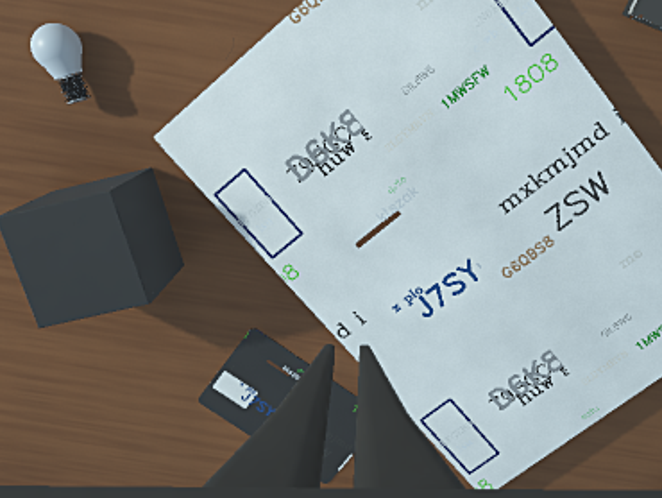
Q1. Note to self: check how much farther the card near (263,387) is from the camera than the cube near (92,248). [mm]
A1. 72

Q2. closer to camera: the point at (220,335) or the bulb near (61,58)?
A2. bulb near (61,58)

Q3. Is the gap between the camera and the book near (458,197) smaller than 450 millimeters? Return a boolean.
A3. true

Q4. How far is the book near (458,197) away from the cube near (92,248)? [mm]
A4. 163

